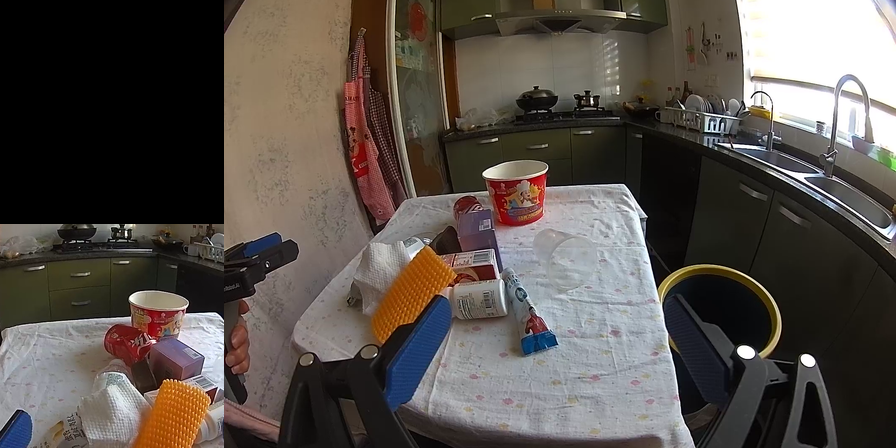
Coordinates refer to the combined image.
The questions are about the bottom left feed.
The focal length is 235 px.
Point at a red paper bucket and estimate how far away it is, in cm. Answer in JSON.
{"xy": [158, 313], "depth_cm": 46.5}
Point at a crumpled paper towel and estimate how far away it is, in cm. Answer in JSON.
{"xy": [114, 421], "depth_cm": 24.6}
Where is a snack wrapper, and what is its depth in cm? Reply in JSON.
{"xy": [55, 445], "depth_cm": 24.9}
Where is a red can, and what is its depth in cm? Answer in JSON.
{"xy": [126, 341], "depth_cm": 43.1}
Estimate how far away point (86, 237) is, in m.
1.702
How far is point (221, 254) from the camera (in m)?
1.440
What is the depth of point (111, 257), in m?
1.641
